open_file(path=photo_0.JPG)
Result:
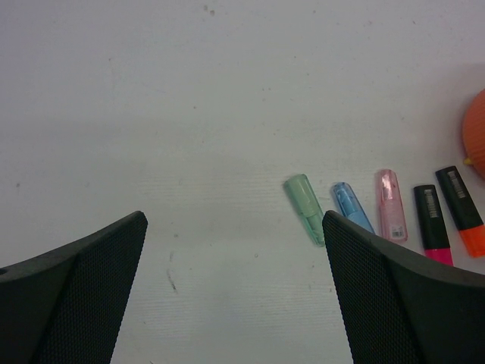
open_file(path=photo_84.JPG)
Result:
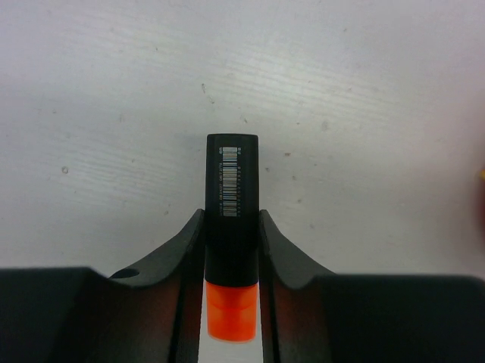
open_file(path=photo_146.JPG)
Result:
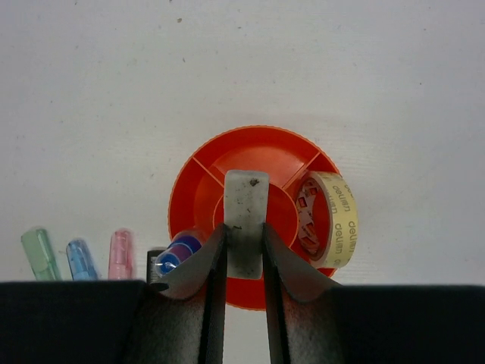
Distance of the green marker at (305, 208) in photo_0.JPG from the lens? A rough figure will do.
About 33 cm.

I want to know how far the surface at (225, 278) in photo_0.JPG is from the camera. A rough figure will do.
About 33 cm.

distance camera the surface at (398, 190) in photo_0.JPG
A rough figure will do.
It's 34 cm away.

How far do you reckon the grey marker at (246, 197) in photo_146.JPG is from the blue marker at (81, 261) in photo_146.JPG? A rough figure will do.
My estimate is 29 cm.

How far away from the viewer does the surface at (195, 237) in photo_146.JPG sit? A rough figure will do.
I'd estimate 22 cm.

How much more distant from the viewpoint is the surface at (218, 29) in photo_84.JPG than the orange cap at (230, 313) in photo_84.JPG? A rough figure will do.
The surface at (218, 29) in photo_84.JPG sits 3 cm further back.

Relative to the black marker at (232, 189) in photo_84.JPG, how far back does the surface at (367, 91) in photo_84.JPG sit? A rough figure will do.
Estimated 5 cm.

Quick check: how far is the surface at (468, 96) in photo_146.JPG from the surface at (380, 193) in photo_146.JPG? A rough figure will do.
I get 14 cm.

